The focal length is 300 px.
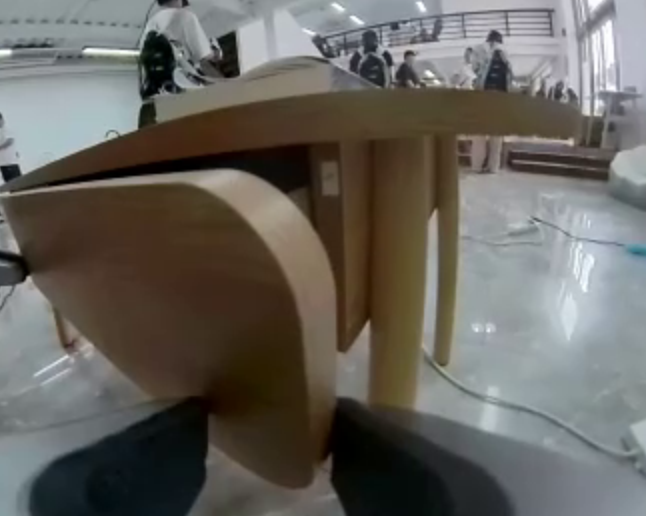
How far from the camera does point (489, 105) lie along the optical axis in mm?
96

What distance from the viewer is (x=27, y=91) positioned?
10.658 feet

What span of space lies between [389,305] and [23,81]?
21.709 feet

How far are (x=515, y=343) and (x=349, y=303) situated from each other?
0.686 m

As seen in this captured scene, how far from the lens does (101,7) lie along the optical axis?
111.44 inches

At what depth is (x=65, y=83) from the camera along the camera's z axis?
3816 millimetres

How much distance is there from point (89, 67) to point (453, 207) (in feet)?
22.447

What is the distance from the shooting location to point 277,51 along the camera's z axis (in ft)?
14.483

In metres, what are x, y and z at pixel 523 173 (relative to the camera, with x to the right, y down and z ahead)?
(2.257, -0.918, 3.127)

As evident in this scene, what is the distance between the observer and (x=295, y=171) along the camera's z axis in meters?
0.137

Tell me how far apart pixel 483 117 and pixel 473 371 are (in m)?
0.626

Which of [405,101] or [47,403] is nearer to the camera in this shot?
[405,101]

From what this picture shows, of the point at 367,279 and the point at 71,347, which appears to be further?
the point at 71,347

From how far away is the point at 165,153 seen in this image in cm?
11.6

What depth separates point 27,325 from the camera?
2.345 feet

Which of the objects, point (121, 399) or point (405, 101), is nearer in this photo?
point (405, 101)

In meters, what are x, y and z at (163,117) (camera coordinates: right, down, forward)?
(-0.151, -0.139, 0.249)

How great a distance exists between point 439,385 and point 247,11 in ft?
19.001

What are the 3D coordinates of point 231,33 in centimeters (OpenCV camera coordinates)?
(-156.7, -425.9, 469.7)

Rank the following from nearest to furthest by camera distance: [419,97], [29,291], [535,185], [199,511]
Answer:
[419,97]
[199,511]
[29,291]
[535,185]

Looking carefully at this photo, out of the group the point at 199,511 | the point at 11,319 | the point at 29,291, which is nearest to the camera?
the point at 199,511

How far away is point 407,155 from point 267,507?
1.499 feet

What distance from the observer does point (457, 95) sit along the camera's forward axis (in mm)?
94
